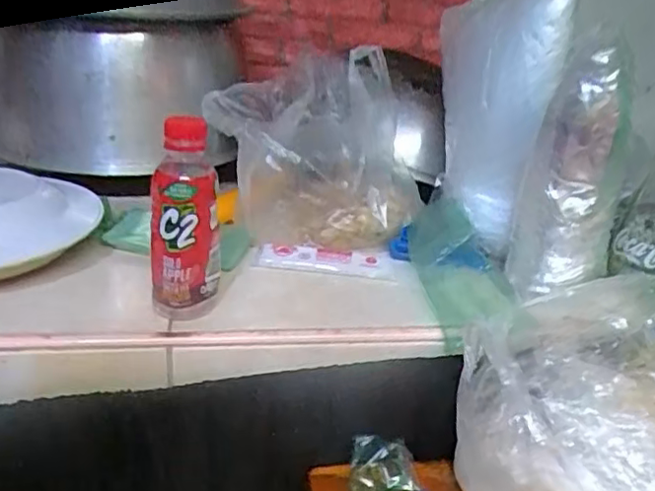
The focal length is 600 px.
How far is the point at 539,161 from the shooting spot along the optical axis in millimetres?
501

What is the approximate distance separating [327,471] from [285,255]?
19.6 cm

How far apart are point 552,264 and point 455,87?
196 mm

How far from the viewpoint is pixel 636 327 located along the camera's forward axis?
470mm

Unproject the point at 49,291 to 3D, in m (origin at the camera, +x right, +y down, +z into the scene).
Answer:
(-0.236, 0.039, 0.513)

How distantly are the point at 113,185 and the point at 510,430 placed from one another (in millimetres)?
519

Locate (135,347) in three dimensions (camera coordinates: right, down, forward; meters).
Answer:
(-0.143, 0.076, 0.448)

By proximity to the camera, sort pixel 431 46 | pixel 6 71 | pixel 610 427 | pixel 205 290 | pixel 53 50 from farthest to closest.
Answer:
pixel 431 46
pixel 6 71
pixel 53 50
pixel 205 290
pixel 610 427

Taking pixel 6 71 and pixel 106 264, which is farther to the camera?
pixel 6 71

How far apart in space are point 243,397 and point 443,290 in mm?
208

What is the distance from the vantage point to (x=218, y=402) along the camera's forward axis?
0.45 meters

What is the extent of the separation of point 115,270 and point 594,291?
409mm

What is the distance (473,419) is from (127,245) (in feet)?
1.16

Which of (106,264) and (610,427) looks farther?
(106,264)

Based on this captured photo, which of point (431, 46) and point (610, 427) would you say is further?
point (431, 46)

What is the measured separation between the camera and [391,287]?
0.55 m

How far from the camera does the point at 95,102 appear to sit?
2.129 ft

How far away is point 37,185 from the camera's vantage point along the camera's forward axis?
563 millimetres

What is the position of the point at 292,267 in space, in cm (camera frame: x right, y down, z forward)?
(-3.3, 2.1, 56.9)

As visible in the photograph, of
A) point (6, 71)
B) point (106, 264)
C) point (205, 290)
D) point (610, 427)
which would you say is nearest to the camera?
point (610, 427)

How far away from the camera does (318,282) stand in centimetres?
56.0

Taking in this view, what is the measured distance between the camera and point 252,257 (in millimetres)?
580

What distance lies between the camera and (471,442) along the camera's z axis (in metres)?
0.42
